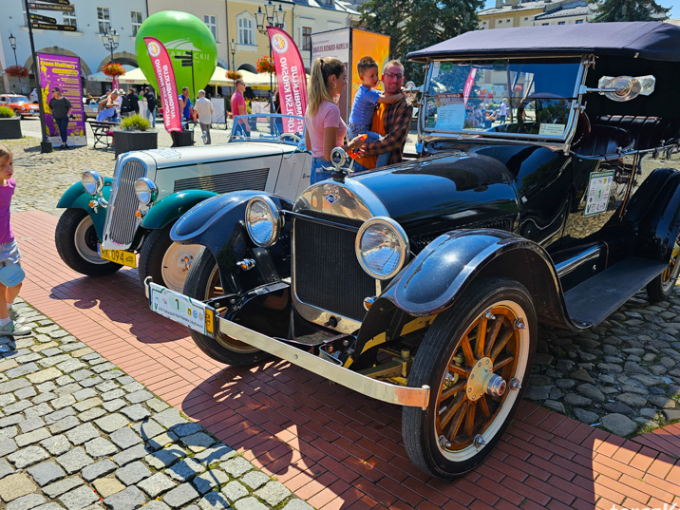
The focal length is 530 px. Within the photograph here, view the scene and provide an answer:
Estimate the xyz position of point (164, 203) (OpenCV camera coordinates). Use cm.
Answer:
(-143, -42, 435)

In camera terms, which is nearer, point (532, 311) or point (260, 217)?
point (532, 311)

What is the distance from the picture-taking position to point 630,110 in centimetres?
531

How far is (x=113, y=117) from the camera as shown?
16.7m

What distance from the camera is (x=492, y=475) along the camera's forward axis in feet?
8.24

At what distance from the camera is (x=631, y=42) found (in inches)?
128

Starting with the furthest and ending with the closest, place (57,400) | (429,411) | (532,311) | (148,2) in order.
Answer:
(148,2) > (57,400) > (532,311) > (429,411)

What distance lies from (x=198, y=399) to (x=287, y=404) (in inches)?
20.9

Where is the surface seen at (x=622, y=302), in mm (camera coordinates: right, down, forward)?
(1860, 312, 3395)

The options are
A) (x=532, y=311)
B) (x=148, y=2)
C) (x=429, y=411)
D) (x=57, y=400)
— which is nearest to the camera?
(x=429, y=411)

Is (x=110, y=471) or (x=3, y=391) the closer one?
(x=110, y=471)

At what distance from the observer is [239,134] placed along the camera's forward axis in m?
6.36

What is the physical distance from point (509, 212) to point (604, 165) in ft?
3.87

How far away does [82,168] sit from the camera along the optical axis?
38.3 ft

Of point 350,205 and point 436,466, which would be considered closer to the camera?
point 436,466

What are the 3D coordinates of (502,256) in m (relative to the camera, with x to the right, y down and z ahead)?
(0.83, 0.01, 2.64)

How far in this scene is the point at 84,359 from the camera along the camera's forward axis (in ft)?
12.0

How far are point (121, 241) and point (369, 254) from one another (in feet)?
10.2

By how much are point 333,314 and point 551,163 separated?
1.77m

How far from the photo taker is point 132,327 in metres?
4.20

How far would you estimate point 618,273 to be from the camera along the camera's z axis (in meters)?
3.96

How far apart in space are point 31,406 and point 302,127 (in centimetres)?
434

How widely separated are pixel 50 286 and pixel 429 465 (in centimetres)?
421
